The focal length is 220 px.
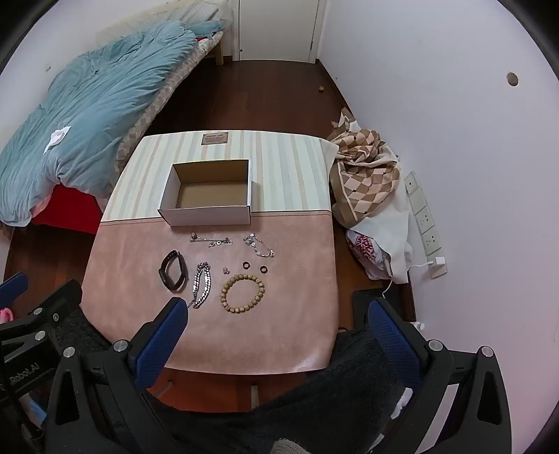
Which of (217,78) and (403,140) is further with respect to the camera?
(217,78)

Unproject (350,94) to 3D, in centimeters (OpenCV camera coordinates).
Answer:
(52.5, -103.4, 124.4)

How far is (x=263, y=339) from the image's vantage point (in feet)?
1.152

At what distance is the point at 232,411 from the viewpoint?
60.6 centimetres

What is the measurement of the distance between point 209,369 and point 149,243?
0.934 feet

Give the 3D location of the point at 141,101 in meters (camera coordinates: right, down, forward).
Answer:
(-0.498, -0.496, 0.549)

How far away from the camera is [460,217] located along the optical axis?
51.2 centimetres

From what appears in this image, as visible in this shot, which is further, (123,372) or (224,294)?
(224,294)

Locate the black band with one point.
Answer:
(172,271)

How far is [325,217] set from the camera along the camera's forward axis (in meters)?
0.464

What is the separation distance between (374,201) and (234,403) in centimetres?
94.9

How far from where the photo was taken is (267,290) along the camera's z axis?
39.0 centimetres

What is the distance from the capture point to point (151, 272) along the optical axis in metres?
0.382

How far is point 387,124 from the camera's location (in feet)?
2.910

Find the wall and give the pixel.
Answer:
(454, 139)

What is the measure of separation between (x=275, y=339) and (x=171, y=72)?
1.172 m

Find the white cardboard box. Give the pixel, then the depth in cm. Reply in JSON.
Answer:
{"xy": [205, 214], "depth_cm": 39.6}

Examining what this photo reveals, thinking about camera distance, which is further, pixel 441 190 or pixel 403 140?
pixel 403 140

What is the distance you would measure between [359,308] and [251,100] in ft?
5.025

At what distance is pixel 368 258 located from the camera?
2.510ft
